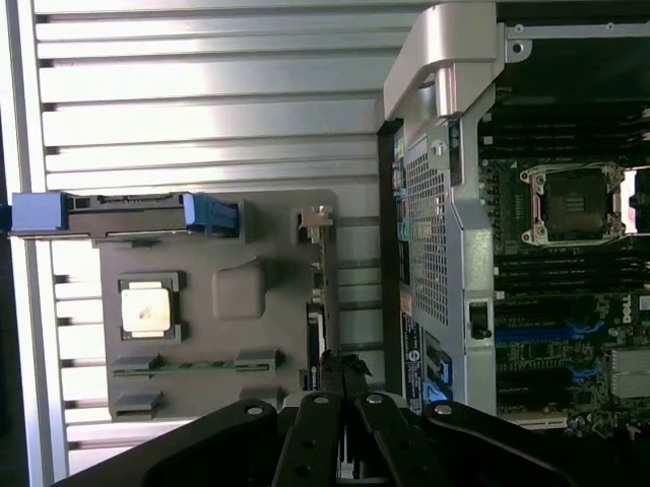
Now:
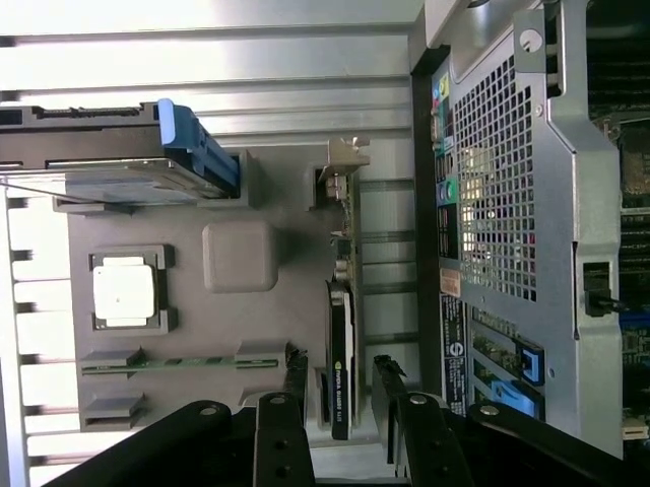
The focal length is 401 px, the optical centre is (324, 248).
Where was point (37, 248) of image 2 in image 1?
[73, 273]
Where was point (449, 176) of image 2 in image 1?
[404, 219]
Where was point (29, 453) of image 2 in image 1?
[68, 439]
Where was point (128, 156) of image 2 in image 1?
[161, 229]
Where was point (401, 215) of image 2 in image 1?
[370, 246]
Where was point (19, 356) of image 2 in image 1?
[60, 361]
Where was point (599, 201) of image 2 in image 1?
[479, 261]
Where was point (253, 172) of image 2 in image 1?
[249, 213]
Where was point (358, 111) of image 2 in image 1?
[334, 161]
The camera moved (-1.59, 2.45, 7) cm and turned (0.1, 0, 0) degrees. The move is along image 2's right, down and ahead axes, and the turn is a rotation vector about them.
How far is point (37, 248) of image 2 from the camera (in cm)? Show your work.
Match in image 1: (73, 273)
Lens distortion: small
Corrected for the turn = (73, 273) rotated by (-0.1, 0, 0) degrees = (73, 274)
Parallax in x = 73 - 37 = 36 px
Pixels from centre = 73 - 324 = -251 px
Depth = (focal length · move right - pixels from centre · move ahead) / parallax = (401 · (-1.59) - (-251) · 7) / 36 = (-637.59 - (-1757)) / 36 = 1119.41 / 36 = 31.1 cm
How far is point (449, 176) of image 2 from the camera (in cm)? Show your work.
Match in image 1: (404, 219)
Lens distortion: small
Corrected for the turn = (404, 219) rotated by (-0.1, 0, 0) degrees = (404, 220)
Parallax in x = 404 - 449 = -45 px
Pixels from centre = 404 - 324 = 80 px
Depth = (focal length · move right - pixels from centre · move ahead) / parallax = (401 · (-1.59) - 80 · 7) / (-45) = (-637.59 - 560) / (-45) = -1197.59 / (-45) = 26.6 cm
